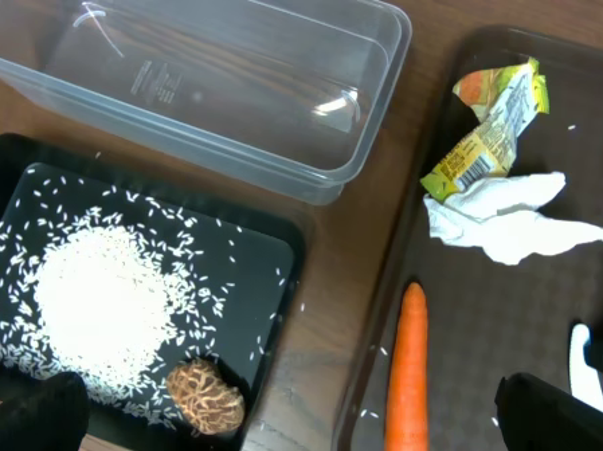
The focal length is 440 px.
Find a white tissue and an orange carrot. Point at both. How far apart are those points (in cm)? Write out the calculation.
White tissue: at (488, 219), depth ~ 32.6 cm
Orange carrot: at (407, 444), depth ~ 30.0 cm
Offset across the image ~ 17.1 cm
Depth offset = 32.6 - 30.0 = 2.6 cm
Total distance = sqrt(offset across the image**2 + depth offset**2) = sqrt(17.1**2 + 2.6**2) = 17.3 cm
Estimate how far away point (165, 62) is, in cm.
39.6
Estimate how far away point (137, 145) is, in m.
0.381
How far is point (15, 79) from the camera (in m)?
0.315
